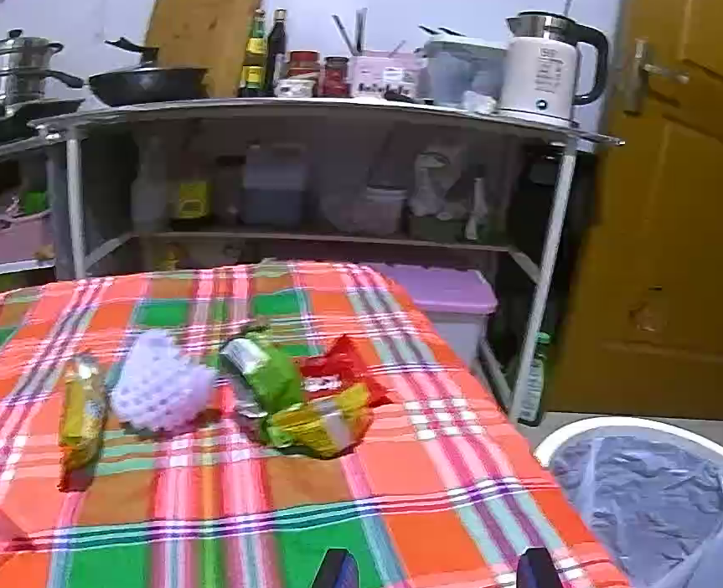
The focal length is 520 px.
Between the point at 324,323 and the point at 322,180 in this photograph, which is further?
the point at 322,180

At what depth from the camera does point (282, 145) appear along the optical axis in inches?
49.00

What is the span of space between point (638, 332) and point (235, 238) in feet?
3.524

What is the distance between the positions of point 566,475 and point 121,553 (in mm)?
360

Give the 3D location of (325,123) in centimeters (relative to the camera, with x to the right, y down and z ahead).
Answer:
(-10.7, -46.5, 134.3)

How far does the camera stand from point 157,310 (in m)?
0.468

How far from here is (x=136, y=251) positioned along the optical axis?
4.408 ft

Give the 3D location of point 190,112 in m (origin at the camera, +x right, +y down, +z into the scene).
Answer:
(-0.344, -0.377, 0.953)

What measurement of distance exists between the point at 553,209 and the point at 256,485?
90.1cm

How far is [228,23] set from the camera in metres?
1.193

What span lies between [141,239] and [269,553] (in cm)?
128.8

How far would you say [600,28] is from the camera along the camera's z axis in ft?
4.082

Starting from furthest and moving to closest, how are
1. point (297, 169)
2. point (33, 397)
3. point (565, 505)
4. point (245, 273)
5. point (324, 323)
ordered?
point (297, 169) > point (245, 273) > point (324, 323) > point (33, 397) > point (565, 505)

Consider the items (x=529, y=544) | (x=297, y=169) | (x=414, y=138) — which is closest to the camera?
(x=529, y=544)

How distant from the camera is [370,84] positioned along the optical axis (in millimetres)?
1072

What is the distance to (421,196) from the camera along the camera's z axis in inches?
49.60

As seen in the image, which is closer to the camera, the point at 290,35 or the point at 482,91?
the point at 482,91

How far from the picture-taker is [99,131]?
1.066 meters

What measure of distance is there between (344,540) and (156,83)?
3.612 ft

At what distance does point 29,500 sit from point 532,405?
1.148 meters

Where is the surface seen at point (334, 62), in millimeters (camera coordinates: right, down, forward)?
(-88, -616, 1263)

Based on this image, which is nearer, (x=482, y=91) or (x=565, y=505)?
(x=565, y=505)

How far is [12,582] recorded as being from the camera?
0.579 feet
